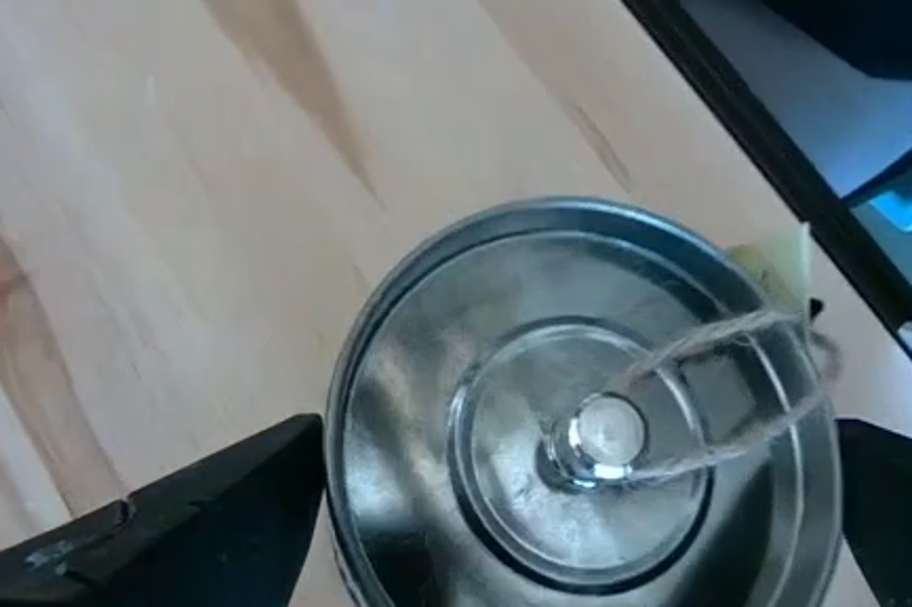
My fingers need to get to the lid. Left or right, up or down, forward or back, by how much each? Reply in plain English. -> 0.01 m to the left, 0.01 m down and 0.02 m back, relative to the hand.
